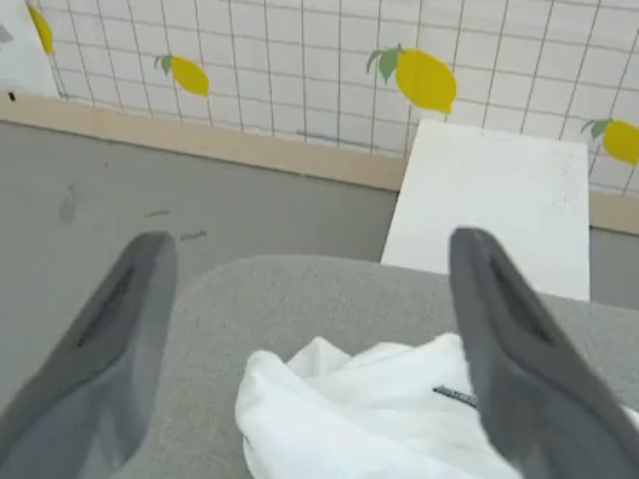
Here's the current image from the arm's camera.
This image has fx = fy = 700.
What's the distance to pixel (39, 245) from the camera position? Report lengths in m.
0.990 m
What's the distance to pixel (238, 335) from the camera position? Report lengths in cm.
44.8 cm
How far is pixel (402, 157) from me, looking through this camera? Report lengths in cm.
100.3 cm
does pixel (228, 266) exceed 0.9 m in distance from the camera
no
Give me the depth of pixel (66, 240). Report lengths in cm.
99.8 cm
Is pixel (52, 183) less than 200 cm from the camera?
yes
